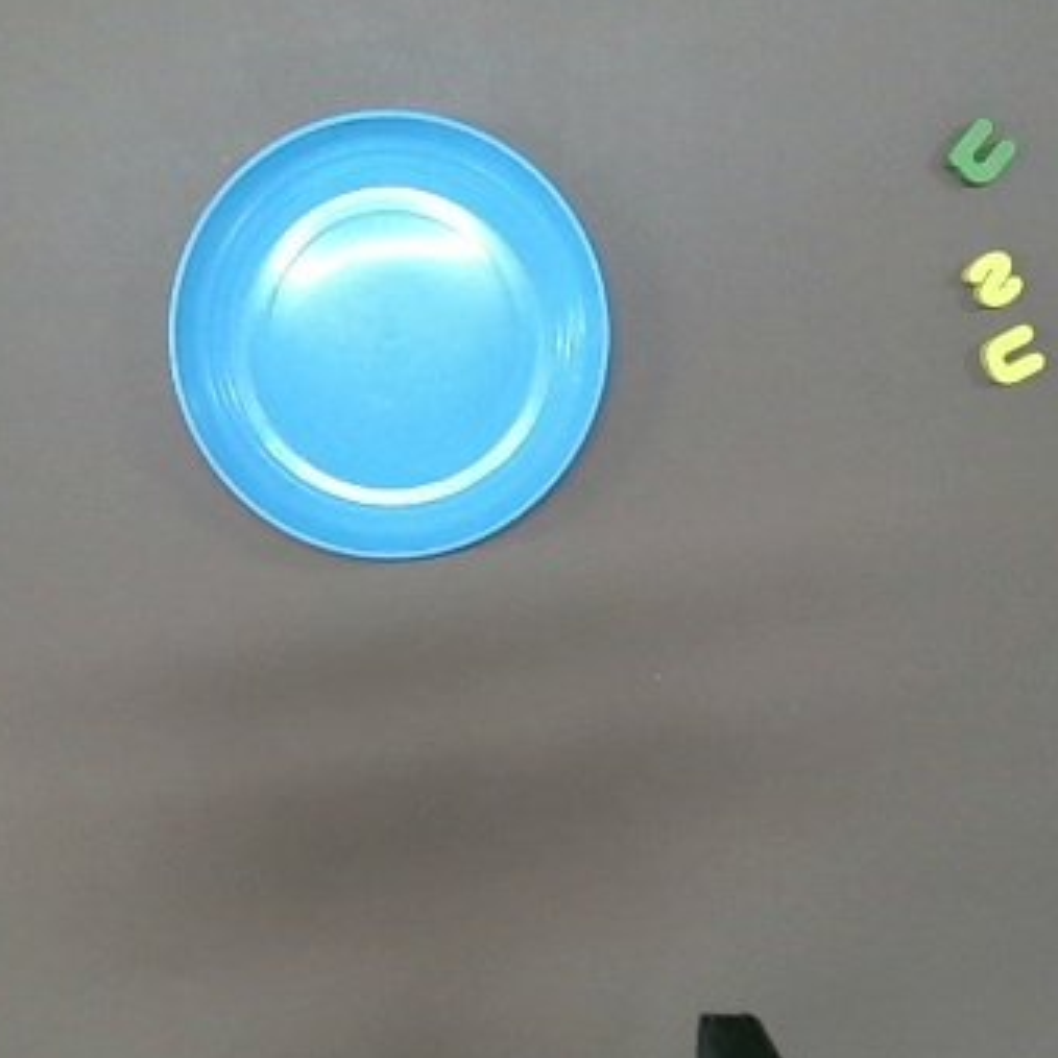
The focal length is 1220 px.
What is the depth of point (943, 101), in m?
0.54
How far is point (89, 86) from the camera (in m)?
0.55
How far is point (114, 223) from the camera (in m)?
0.56
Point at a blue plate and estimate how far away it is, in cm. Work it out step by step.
Pixel: (392, 333)
Endpoints: (391, 114), (391, 555)
Apparent size = 555 - 114 = 441 px
Physical size ≈ 19.6 cm
Depth = focal length · physical size / apparent size = 1220 · 19.6 / 441 = 54.2 cm
